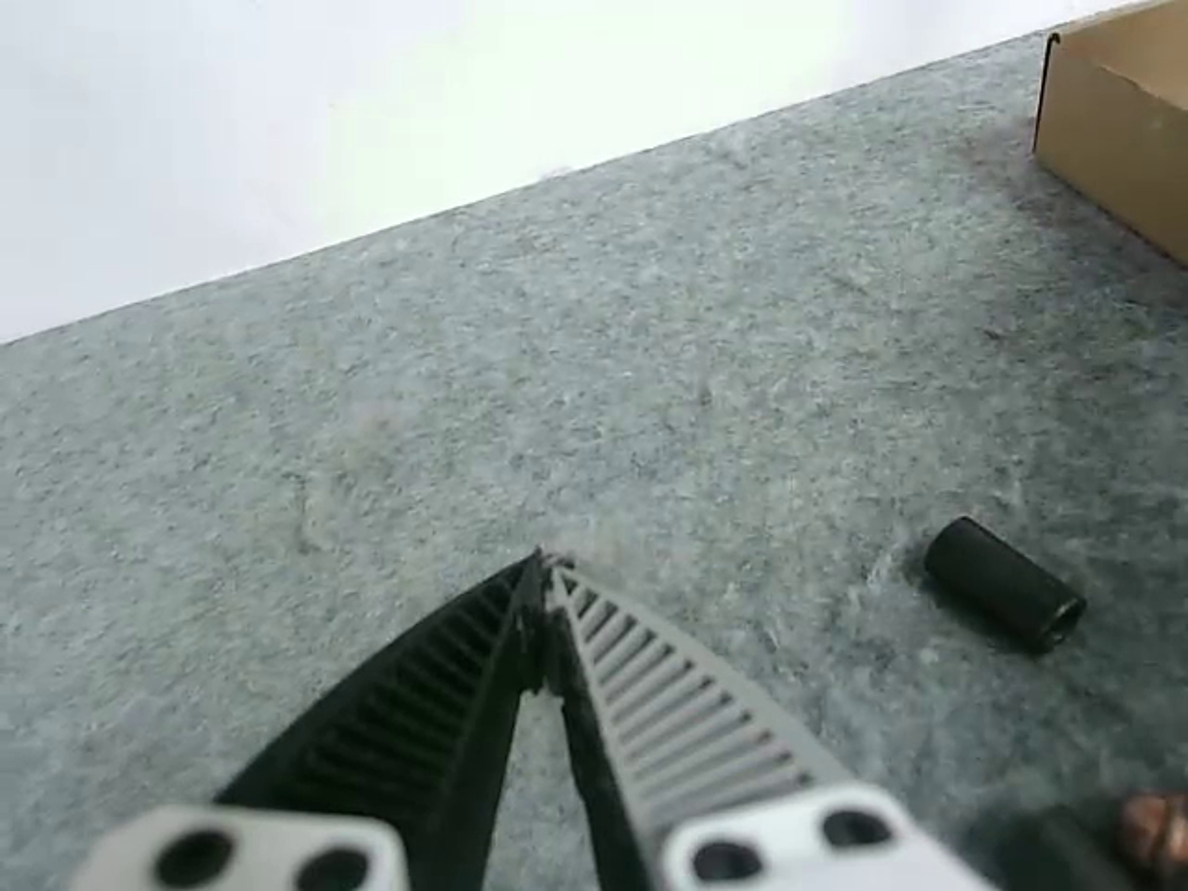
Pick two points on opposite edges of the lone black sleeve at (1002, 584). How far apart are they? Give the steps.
Physical size ≈ 1.9 cm
Edges: (979, 619), (1023, 555)
Size in pixels = √((1023 − 979)² + (619 − 555)²) = 78 px
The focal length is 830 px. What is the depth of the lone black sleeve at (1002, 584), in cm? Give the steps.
Distance from the camera = focal length × physical size ÷ size in pixels = 830 × 1.9 ÷ 78 = 20.2 cm
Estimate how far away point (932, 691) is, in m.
0.197
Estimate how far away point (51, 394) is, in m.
0.403
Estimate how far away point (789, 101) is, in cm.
43.5
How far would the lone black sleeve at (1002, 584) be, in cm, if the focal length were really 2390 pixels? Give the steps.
Distance from the camera = focal length × physical size ÷ size in pixels = 2390 × 1.9 ÷ 78 = 58.2 cm
